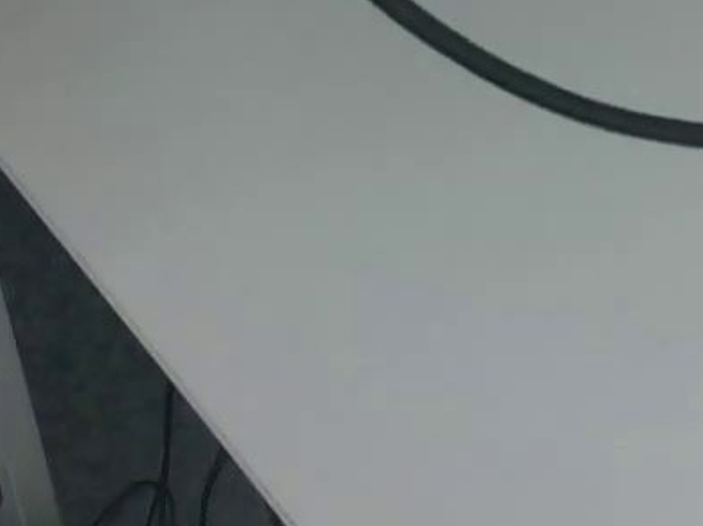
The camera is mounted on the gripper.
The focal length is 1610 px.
Operator: Can you tell how far the spot at pixel 572,45 is from the camera? A rough figure will do. Use a full sentence.
Robot: The spot at pixel 572,45 lies at roughly 416mm from the camera.
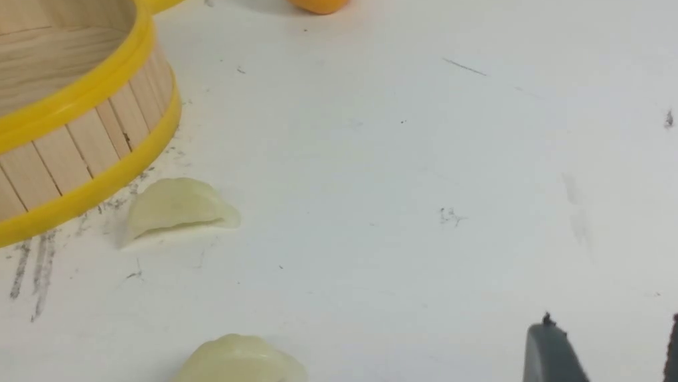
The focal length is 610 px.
Operator: Can you tell how far the spot at pixel 351,196 is from the camera? A rough figure will do. Use a full sentence.
Robot: The spot at pixel 351,196 lies at roughly 336mm from the camera.
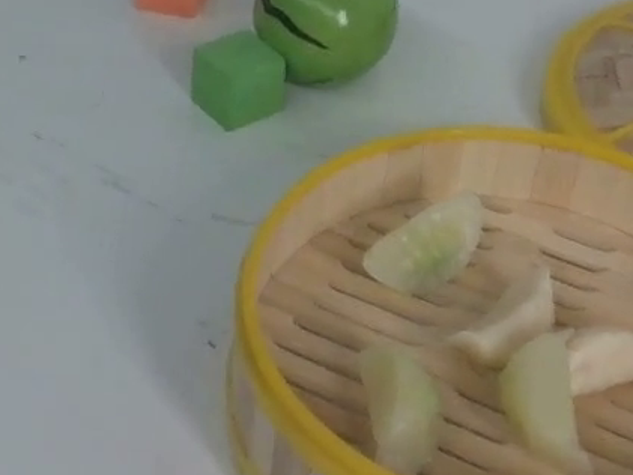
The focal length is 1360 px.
Operator: Can you tell how far the spot at pixel 627,319 is from the camera? A rough figure will do. Use a full sentence.
Robot: The spot at pixel 627,319 lies at roughly 574mm from the camera.
